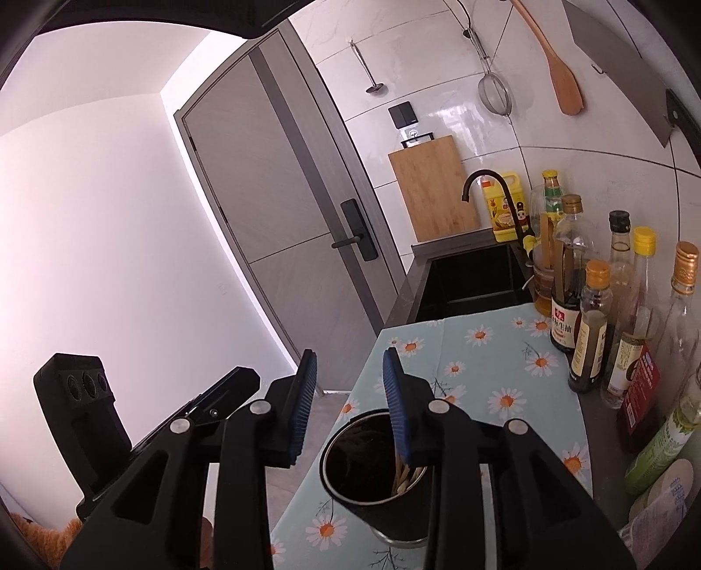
Quick sanity check: the point at [182, 105] more than 20 inches out from the camera? yes
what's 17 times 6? 102
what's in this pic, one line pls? A gripper's view of a kitchen counter with a dark container on a floral cloth, a row of bottles, a black sink and a grey door.
Compute the norm of the vector from the black sink at [473, 281] to the daisy-print cloth at [495, 364]. I need it in inches. 22.9
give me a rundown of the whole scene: A gripper with two dark fingers is over a kitchen counter covered with a light blue daisy-print cloth, with a dark cup-like container between the fingers. Bottles line the right side, and a black sink with a black faucet is at the back. A wooden board leans against the tiled wall, utensils hang above it, and a grey door is on the left.
